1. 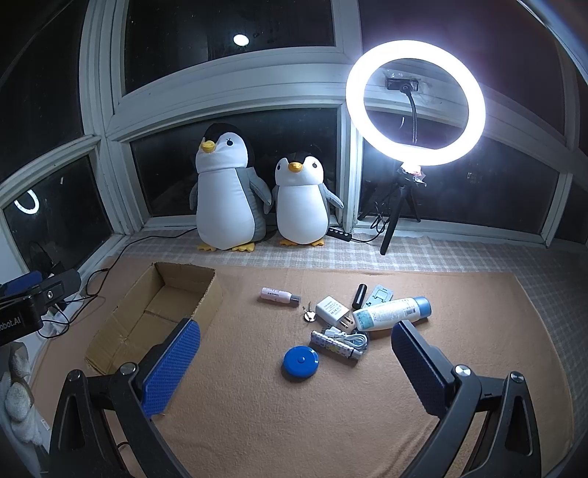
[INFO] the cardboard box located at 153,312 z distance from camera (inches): 14.7
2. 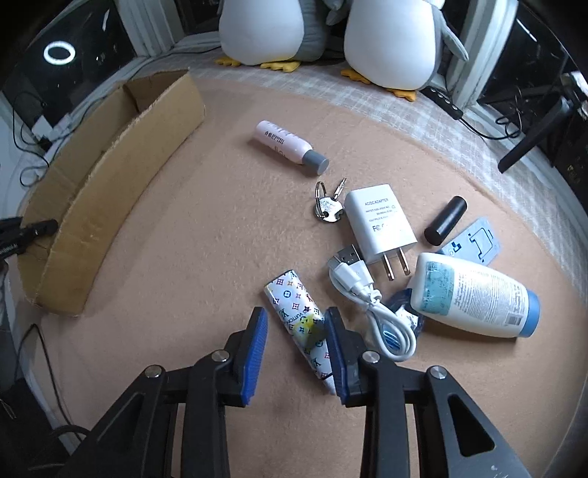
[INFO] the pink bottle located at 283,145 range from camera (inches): 6.6
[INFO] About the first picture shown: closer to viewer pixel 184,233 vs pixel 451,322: pixel 451,322
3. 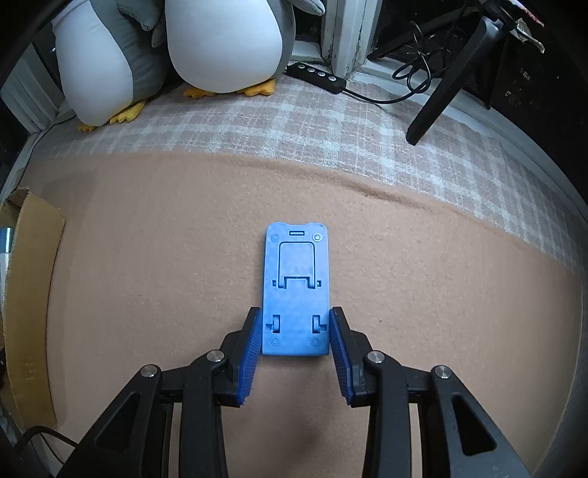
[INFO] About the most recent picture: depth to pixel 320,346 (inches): 4.5
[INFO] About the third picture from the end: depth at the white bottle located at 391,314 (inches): 13.0
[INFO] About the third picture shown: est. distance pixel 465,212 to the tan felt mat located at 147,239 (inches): 10.1
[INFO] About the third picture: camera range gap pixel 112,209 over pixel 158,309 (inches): 0.8
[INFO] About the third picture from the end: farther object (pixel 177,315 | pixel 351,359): pixel 177,315
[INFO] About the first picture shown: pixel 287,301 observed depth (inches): 15.6
